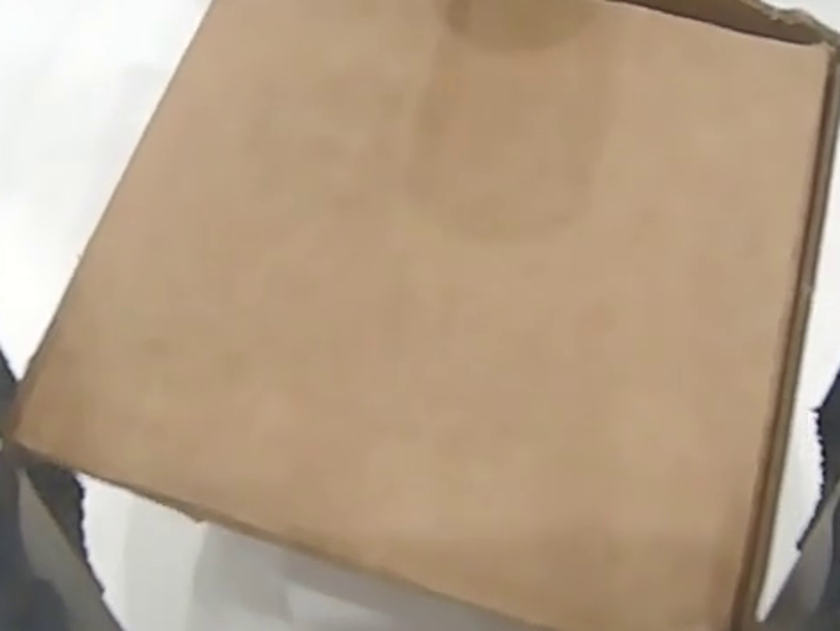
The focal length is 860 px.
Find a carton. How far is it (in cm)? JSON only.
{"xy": [454, 276], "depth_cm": 10.3}
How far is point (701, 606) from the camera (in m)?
0.093
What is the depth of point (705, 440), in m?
0.096
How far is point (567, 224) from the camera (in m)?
0.108
